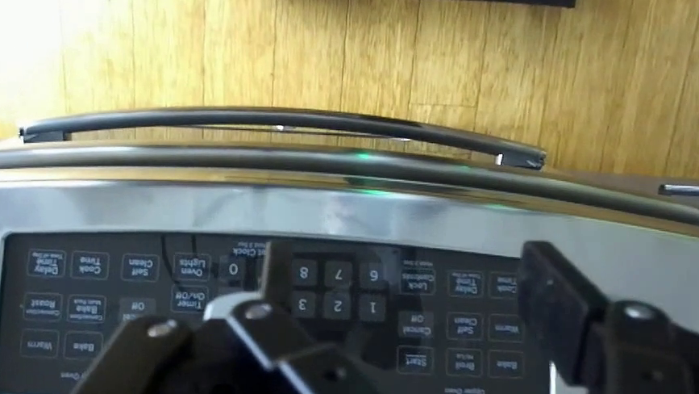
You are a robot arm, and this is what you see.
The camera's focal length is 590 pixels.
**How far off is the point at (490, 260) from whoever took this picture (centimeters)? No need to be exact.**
Somewhere near 33 cm.

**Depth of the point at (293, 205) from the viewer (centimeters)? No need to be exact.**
32 cm, roughly.

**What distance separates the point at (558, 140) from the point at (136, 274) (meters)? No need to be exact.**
About 1.08 m apart.

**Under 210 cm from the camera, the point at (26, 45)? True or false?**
true

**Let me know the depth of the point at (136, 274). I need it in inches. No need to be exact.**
12 in from the camera.

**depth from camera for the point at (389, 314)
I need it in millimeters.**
Approximately 319 mm.

